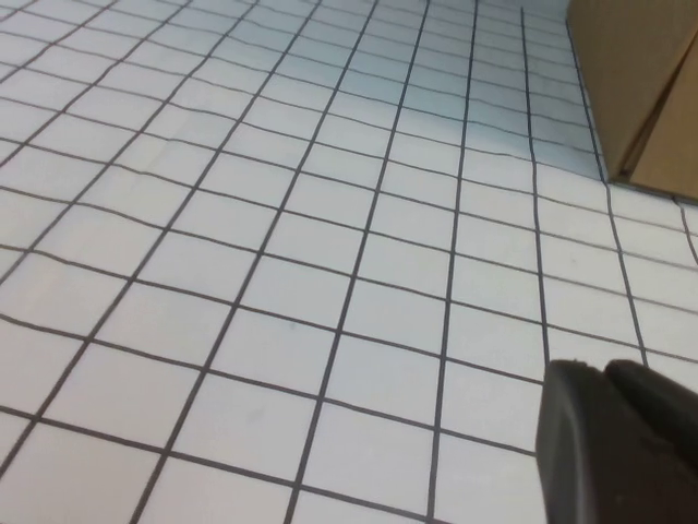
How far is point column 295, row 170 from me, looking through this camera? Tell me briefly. Close to 39.9 centimeters.
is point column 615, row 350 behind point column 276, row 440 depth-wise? Yes
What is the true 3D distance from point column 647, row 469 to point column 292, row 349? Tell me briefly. Roughly 21.8 centimeters.
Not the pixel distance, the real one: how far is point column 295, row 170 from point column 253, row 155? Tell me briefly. Close to 2.8 centimeters.
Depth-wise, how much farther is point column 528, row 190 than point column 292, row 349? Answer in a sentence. Point column 528, row 190 is 14.1 centimeters farther back.
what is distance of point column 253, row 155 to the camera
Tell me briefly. Roughly 40.3 centimeters from the viewpoint.
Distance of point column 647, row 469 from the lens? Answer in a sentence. It's about 8.0 centimeters away.
